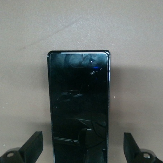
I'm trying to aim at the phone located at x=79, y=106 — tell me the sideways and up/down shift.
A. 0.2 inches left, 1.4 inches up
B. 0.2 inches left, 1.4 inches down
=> A. 0.2 inches left, 1.4 inches up
